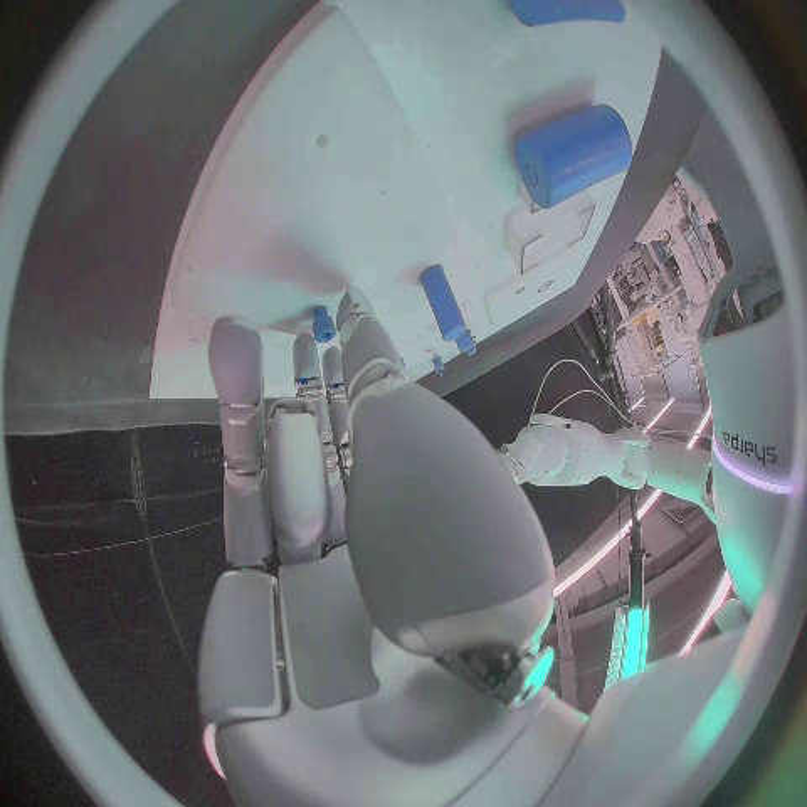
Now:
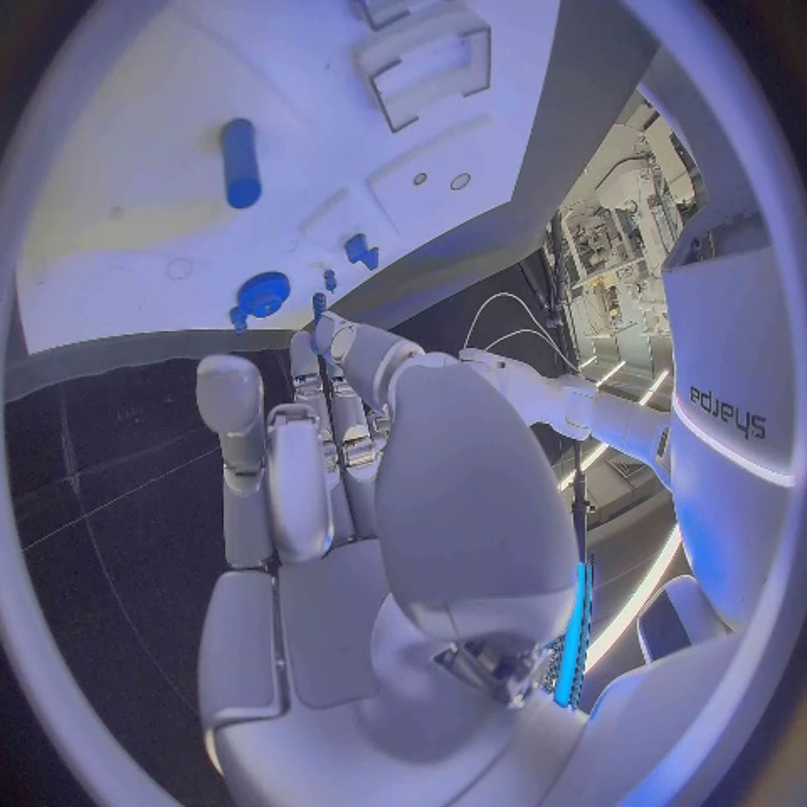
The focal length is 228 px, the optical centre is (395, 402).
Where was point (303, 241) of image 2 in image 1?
[427, 335]
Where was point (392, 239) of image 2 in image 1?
[487, 328]
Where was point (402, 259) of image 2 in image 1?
[487, 338]
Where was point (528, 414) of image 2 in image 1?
[591, 468]
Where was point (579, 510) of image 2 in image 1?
[635, 559]
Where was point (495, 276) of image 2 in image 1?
[550, 337]
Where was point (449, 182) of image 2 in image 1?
[537, 288]
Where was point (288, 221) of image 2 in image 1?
[424, 322]
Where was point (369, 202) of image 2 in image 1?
[481, 308]
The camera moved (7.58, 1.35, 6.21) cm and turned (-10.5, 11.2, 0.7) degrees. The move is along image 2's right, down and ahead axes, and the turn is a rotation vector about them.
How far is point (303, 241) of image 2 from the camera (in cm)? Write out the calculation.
Match in image 1: (427, 335)
Lens distortion: too large to triangulate
Depth: about 19.1 cm
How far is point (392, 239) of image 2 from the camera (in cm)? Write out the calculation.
Match in image 1: (487, 328)
Lens distortion: too large to triangulate
Depth: about 25.4 cm
